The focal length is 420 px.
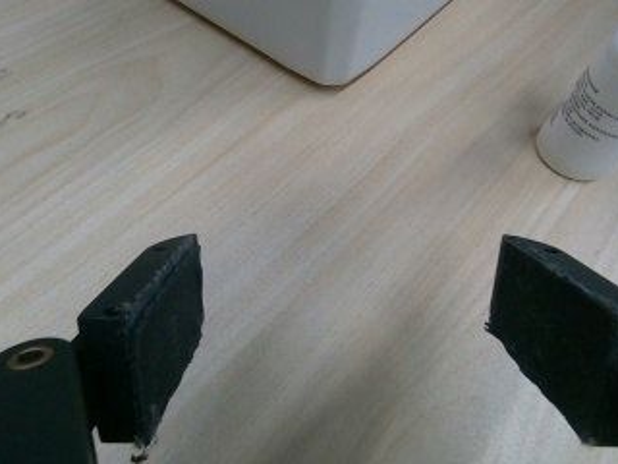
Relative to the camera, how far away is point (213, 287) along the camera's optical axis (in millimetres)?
138

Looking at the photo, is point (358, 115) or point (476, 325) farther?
point (358, 115)

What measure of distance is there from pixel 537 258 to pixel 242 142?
118 mm

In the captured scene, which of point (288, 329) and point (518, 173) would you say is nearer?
point (288, 329)

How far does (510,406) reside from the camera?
0.126 meters

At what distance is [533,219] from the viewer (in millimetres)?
159

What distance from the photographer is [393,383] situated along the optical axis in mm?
127

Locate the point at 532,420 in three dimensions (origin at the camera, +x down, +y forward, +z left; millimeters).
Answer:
(57, 125, -67)

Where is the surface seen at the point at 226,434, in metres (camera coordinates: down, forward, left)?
(0.057, 0.118, 0.023)

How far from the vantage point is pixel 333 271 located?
144 millimetres

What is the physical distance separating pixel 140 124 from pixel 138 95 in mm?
16

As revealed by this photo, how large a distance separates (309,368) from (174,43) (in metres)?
0.157

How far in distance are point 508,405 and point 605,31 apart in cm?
20.5

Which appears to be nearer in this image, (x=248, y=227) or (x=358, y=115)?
(x=248, y=227)

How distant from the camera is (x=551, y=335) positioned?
0.258ft

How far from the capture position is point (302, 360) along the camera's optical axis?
129 mm

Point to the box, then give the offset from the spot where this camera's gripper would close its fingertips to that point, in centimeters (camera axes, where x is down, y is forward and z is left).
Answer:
(317, 29), offset (-8.1, 4.0, 0.7)

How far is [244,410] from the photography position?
0.398 ft
